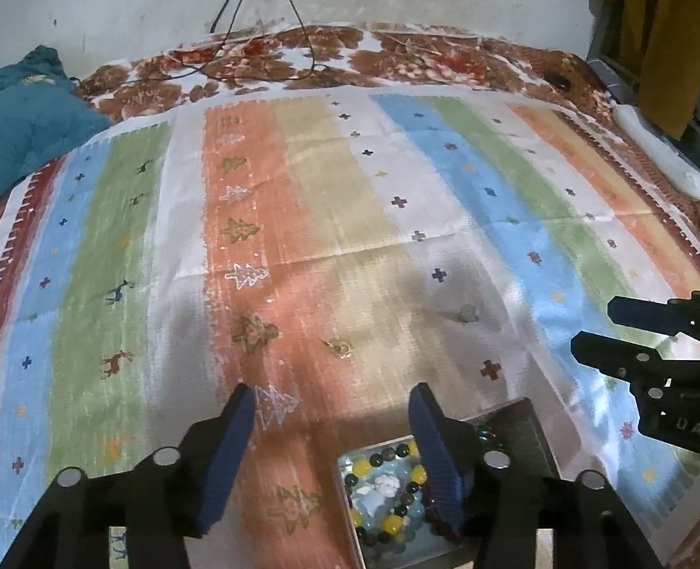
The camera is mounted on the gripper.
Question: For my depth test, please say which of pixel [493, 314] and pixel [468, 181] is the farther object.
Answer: pixel [468, 181]

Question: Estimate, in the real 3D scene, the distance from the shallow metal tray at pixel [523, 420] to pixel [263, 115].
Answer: about 572 millimetres

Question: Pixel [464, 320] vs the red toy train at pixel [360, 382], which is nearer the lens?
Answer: red toy train not visible

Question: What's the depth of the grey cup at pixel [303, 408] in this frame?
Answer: not in frame

